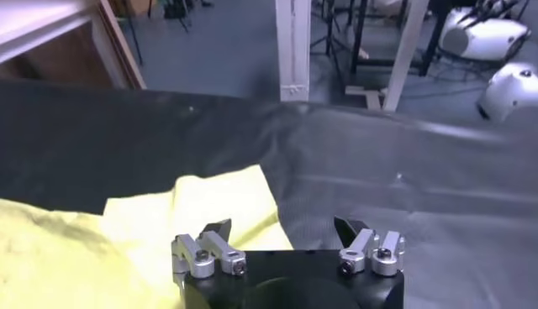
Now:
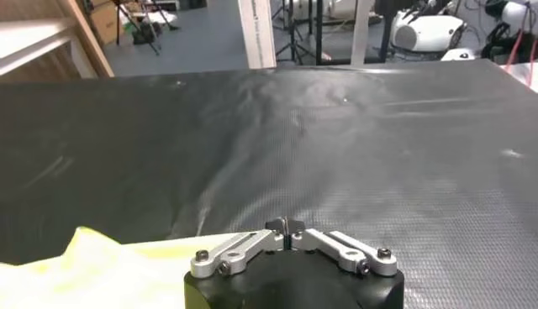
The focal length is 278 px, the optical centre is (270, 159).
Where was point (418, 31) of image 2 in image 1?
[471, 35]
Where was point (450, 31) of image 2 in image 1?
[510, 39]
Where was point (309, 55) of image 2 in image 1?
[345, 51]
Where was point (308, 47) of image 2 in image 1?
[345, 41]
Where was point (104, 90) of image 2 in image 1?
[104, 106]
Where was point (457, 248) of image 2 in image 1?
out of view
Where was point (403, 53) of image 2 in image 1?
[451, 58]
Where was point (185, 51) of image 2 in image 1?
[215, 31]
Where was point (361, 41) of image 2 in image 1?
[408, 48]
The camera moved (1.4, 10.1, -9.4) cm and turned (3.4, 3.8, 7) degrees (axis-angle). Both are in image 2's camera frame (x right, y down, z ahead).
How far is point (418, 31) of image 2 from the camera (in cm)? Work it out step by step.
In image 1: (471, 35)
Lens distortion: small
With the camera's turn undone = (471, 35) rotated by (-3.4, -3.8, -7) degrees = (425, 38)
Parallax in x = 425 - 418 = 7 px, too small to triangulate
Depth by eye ≈ 217.3 cm
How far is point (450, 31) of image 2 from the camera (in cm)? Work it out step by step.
In image 1: (510, 39)
Lens distortion: small
With the camera's turn undone = (510, 39) rotated by (-3.4, -3.8, -7) degrees = (460, 39)
Parallax in x = 460 - 450 = 10 px
Pixels from centre = 460 - 270 = 190 px
Depth = (focal length * move right - pixels from centre * move ahead) / parallax = (278 * 1.4 - 190 * (-9.4)) / 10 = (389.2 - (-1786)) / 10 = 2175.2 / 10 = 217.5 cm
